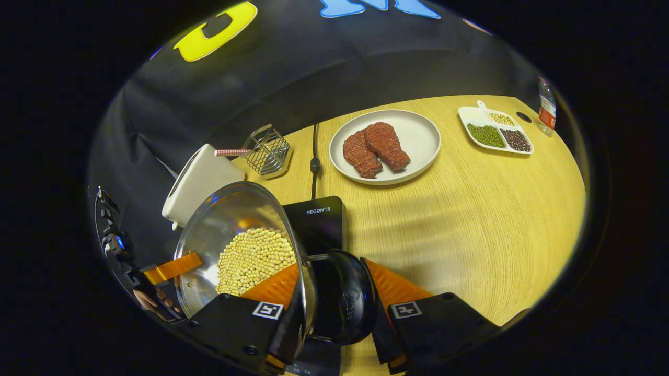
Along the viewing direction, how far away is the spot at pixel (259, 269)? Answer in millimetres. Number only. 177
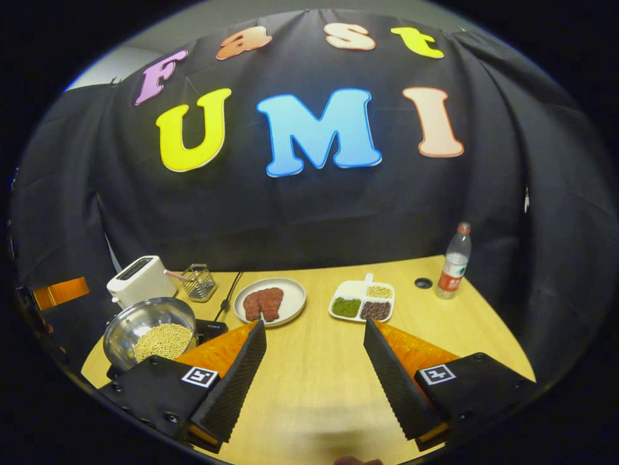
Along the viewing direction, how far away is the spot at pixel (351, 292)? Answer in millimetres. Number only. 546
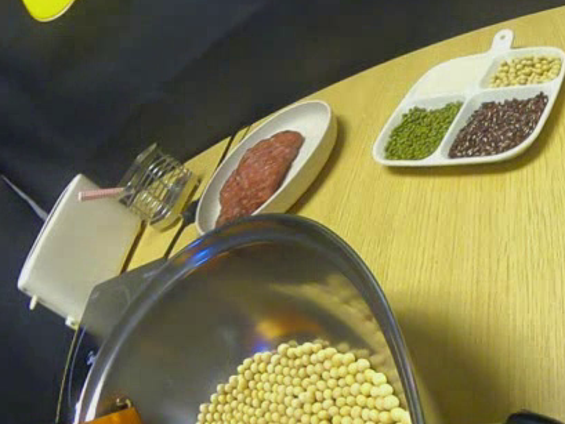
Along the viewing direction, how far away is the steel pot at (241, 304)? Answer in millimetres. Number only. 253
